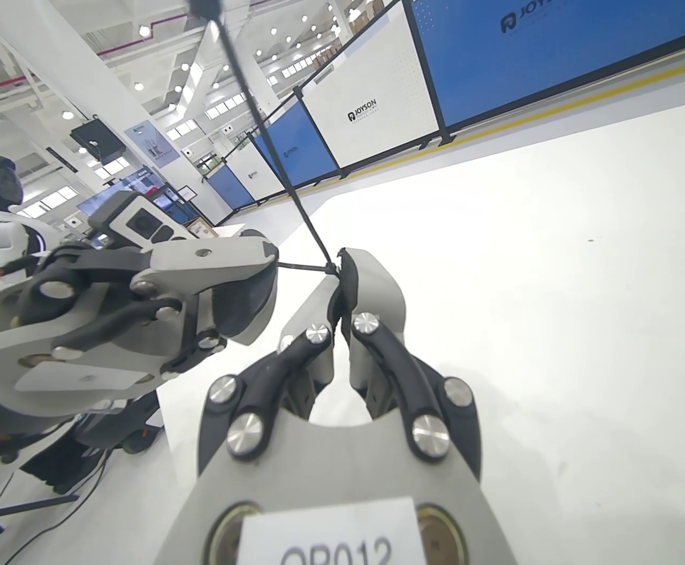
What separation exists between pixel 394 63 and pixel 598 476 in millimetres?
2591

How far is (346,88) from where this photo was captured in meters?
2.31

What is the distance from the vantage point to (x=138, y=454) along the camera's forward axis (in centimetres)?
134.6

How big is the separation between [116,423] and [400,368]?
1.80m

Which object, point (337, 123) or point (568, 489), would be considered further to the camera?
point (337, 123)

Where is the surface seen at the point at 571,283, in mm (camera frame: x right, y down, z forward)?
(177, 11, 191)

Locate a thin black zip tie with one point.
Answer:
(267,139)

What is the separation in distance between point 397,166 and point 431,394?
2499mm

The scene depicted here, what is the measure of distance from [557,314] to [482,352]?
6.0 cm

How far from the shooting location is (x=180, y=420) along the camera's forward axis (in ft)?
0.99

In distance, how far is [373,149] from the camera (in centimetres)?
260.9

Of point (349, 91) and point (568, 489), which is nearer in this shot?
point (568, 489)

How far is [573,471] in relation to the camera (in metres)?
0.12

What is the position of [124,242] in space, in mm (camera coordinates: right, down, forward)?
(-154, -19, 164)

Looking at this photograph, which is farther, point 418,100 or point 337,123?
point 337,123

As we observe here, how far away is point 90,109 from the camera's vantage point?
3186 millimetres

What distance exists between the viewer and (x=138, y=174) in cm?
380.5

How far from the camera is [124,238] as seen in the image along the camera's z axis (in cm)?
16.2
